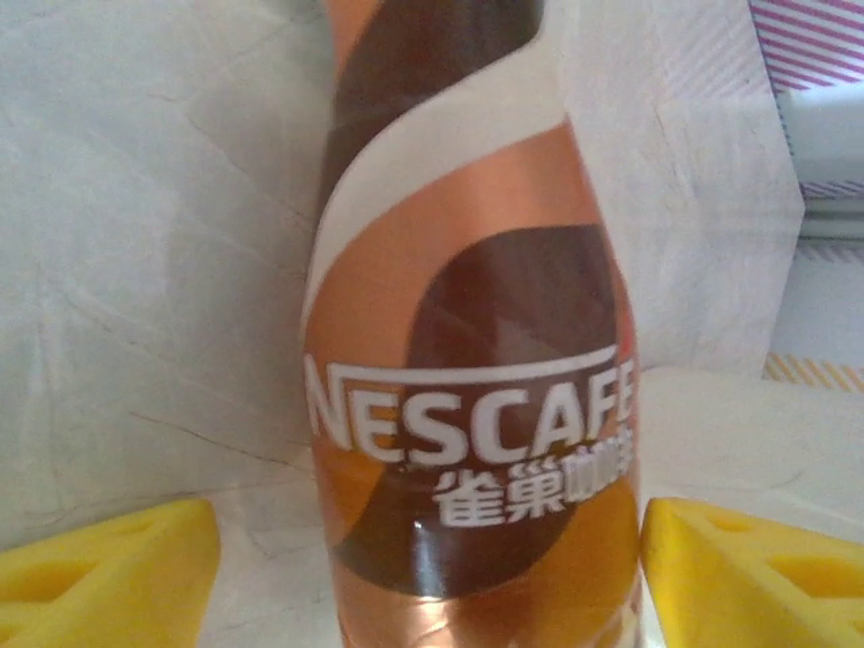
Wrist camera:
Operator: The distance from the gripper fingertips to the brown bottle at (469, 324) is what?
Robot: roughly 4.3 centimetres
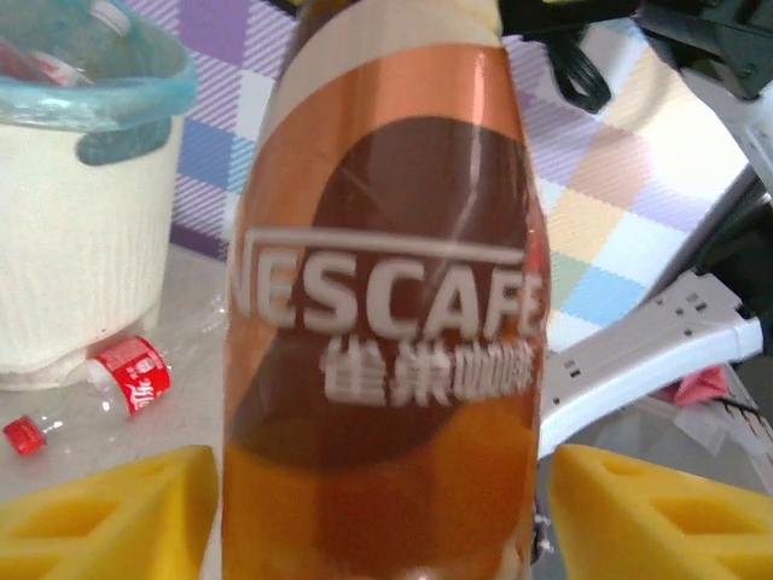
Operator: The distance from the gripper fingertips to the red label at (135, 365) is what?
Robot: roughly 41.8 centimetres
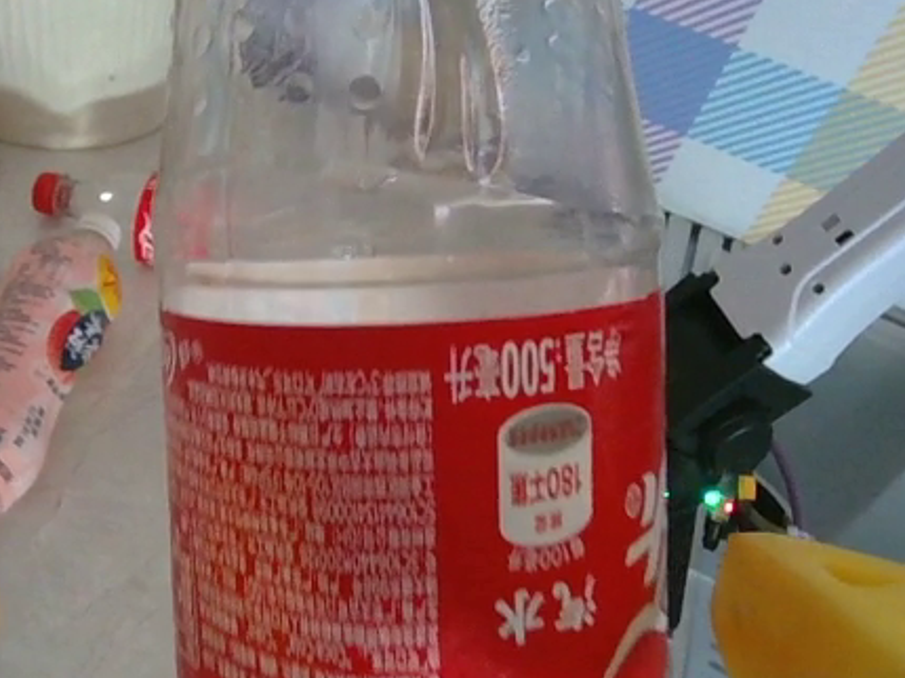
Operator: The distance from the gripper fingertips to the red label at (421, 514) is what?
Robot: roughly 2.2 centimetres
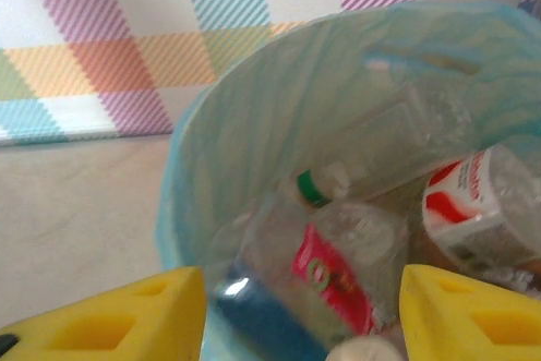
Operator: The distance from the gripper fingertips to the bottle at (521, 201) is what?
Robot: roughly 18.7 centimetres
